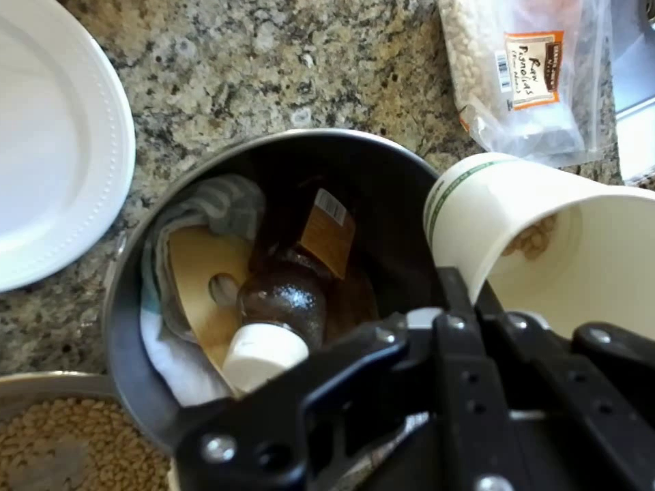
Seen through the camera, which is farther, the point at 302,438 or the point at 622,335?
the point at 622,335

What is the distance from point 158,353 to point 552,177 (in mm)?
225

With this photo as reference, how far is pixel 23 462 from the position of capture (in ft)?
1.181

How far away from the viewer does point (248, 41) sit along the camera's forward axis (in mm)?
326

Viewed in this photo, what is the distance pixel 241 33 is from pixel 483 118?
177 millimetres

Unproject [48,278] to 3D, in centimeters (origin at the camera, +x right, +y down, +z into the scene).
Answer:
(-17.7, 2.1, 33.4)

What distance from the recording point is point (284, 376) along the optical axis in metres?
0.106

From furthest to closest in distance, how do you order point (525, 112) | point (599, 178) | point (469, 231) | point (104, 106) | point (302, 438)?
point (599, 178) → point (525, 112) → point (104, 106) → point (469, 231) → point (302, 438)

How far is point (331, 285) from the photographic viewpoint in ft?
0.999

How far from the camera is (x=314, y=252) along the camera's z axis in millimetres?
286

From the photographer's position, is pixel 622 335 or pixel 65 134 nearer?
pixel 622 335

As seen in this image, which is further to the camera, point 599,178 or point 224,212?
point 599,178

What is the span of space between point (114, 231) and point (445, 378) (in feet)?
0.958

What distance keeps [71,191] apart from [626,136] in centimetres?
59.0

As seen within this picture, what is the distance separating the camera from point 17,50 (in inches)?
11.38

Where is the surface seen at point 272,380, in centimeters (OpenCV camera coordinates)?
(-1.1, 2.8, 10.5)

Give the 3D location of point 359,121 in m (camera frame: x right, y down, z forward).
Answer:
(0.023, -0.090, 0.364)

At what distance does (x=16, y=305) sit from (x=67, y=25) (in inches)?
6.86

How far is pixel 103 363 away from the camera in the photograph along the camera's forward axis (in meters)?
0.362

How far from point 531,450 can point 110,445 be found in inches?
14.23

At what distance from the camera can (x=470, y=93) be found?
357 millimetres

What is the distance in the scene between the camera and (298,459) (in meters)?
0.087

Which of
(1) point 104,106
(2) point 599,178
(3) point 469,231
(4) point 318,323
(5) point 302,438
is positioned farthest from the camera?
(2) point 599,178
